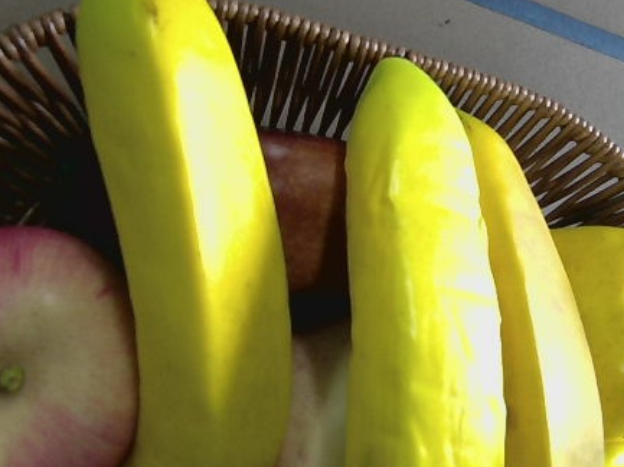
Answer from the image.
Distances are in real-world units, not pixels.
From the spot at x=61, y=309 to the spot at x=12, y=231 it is 30 mm.
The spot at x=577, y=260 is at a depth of 208 mm.
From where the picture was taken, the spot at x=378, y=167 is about 175 mm away.
